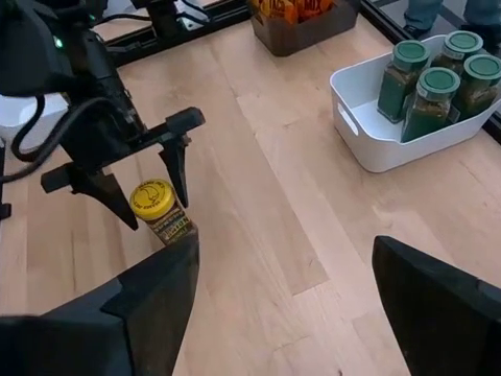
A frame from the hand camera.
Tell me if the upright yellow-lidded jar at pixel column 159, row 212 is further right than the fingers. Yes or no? no
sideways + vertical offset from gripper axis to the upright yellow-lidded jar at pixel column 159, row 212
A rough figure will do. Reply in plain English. The alignment correction needed for the upright yellow-lidded jar at pixel column 159, row 212 in gripper coordinates is 11 centimetres to the left and 9 centimetres down.
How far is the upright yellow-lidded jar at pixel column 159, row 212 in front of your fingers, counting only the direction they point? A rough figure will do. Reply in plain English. To be level with the upright yellow-lidded jar at pixel column 159, row 212, the gripper must still advance 23 centimetres.
